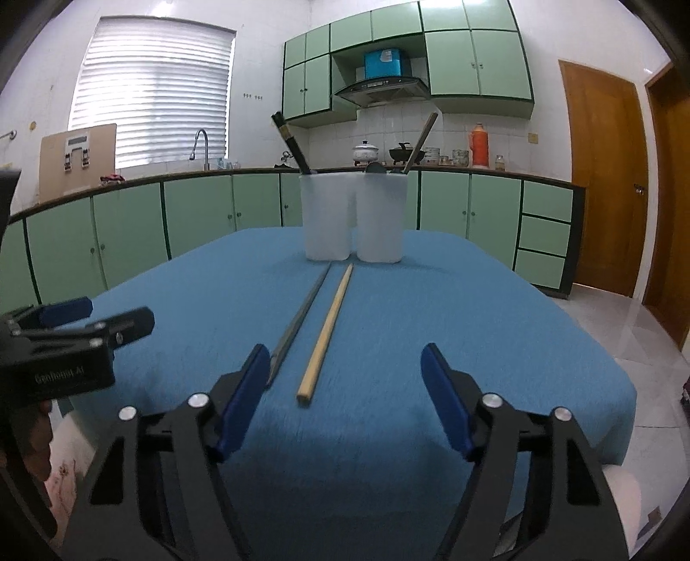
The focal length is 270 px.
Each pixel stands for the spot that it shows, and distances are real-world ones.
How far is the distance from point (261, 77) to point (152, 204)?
1.829 meters

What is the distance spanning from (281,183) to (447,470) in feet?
6.788

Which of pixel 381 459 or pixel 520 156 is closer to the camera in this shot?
pixel 381 459

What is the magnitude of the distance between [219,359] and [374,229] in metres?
0.263

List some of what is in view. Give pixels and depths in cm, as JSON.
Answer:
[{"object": "white holder", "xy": [379, 219], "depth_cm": 34.8}]

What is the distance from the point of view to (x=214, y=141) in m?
1.810

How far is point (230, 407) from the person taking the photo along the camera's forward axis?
0.073 metres

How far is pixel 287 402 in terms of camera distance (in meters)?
0.130

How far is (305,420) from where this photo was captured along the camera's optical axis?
11.8cm

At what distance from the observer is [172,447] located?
0.057 meters

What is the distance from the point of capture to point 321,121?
2.428 meters

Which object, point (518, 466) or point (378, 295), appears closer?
point (518, 466)

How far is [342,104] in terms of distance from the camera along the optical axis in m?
2.101

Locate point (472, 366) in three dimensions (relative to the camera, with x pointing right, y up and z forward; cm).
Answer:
(8.2, -5.4, 15.3)

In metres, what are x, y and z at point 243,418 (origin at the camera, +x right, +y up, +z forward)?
(-0.036, -0.047, 0.079)

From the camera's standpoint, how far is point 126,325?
10.6cm

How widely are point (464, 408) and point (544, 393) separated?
0.099 meters

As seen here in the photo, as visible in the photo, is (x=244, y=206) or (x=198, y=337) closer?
(x=198, y=337)
